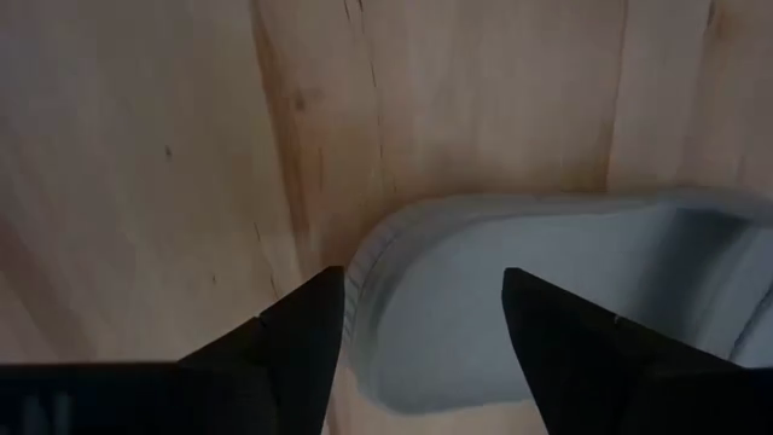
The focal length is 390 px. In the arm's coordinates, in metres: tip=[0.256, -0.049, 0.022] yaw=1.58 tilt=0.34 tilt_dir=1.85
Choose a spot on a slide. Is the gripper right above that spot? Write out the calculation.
Slide: at (453, 308)
Spot straight below the gripper: (390, 254)
Error right in the image: about 0.028 m
Error up in the image: about -0.027 m
Image right, in the arm's axes = (cos(yaw), sin(yaw)) = (cos(1.58), sin(1.58)) = (-0.009, 1.000)
Image up, in the arm's axes = (-sin(yaw), cos(yaw)) = (-1.000, -0.009)
Move = error right * image right + error up * image up = 0.028 * (-0.009, 1.000) + (-0.027) * (-1.000, -0.009) = (0.027, 0.028) m
Target = tip + move = (0.256, -0.049) + (0.027, 0.028) = (0.283, -0.021) m
Length of the move = sqrt(0.027^2 + 0.028^2) = 0.039 m
Lined up (within 0.02 m)? 0.039 >= 0.02, so no
